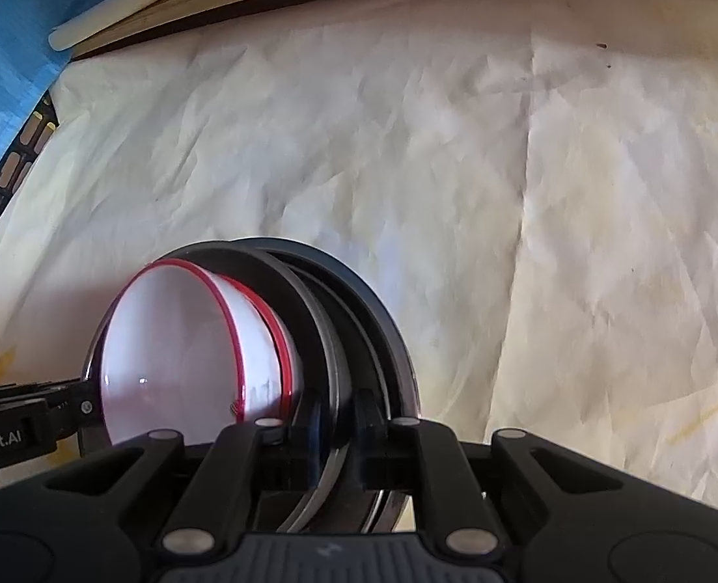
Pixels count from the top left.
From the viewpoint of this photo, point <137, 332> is 16.3 centimetres away.
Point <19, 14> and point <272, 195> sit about 28.0 centimetres from each other.
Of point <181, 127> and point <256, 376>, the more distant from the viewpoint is point <181, 127>.
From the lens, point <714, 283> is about 15.9 centimetres away.
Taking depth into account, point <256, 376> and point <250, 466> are 5.1 centimetres apart.
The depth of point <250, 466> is 7.8 centimetres.
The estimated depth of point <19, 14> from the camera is 26.6 centimetres.
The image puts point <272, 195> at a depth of 25.6 centimetres.
